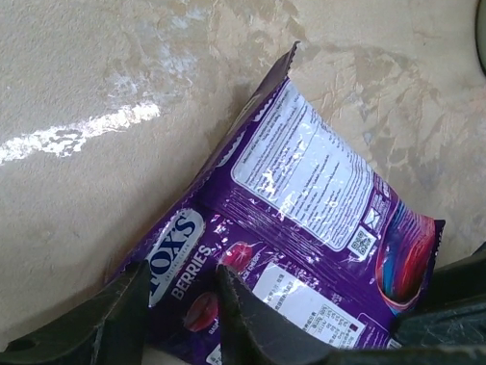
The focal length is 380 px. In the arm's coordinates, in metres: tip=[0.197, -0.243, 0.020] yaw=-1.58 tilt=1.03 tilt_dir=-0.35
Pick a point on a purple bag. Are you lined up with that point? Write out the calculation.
Purple bag: at (286, 208)
Where the gripper would land if lowered vertically: (182, 274)
Gap right in the image ≈ 0.039 m
Gap up in the image ≈ 0.026 m
Image right, in the arm's axes = (cos(yaw), sin(yaw)) = (cos(-1.58), sin(-1.58)) = (-0.009, -1.000)
Image up, in the arm's axes = (-sin(yaw), cos(yaw)) = (1.000, -0.009)
Move = gap right × image right + gap up × image up = 0.039 × (-0.009, -1.000) + 0.026 × (1.000, -0.009) = (0.026, -0.039) m
Target = tip + move = (0.197, -0.243) + (0.026, -0.039) = (0.223, -0.282) m
Distance to move = √(0.026² + (-0.039)²) = 0.047 m
Lined up (within 0.02 m)? 0.047 ≥ 0.02, so no
